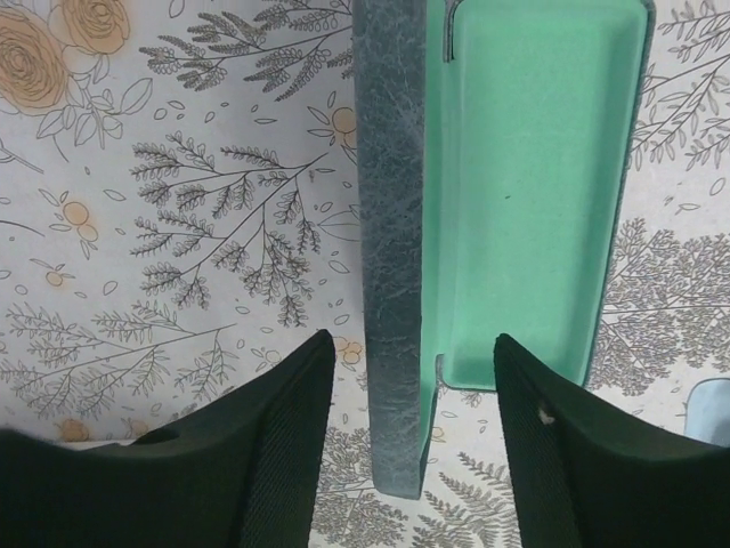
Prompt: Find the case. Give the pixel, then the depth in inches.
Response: (x=532, y=184), 8 in

